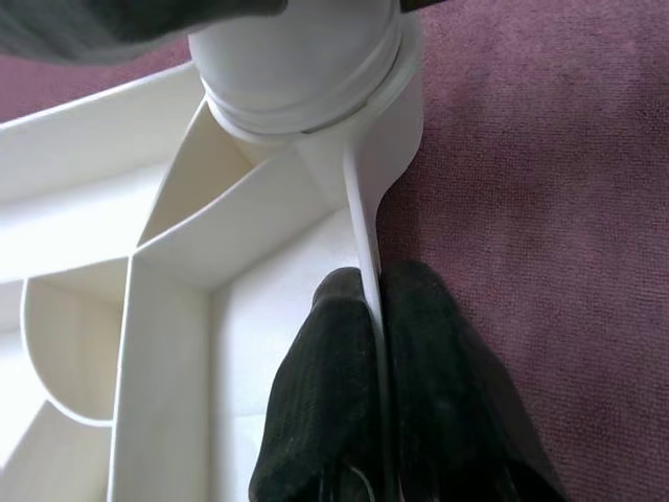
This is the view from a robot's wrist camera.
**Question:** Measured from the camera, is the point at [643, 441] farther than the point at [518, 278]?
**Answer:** nope

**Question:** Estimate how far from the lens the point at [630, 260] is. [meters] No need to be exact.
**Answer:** around 0.11 m

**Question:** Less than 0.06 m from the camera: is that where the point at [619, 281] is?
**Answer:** nope

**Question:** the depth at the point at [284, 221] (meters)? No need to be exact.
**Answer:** around 0.13 m

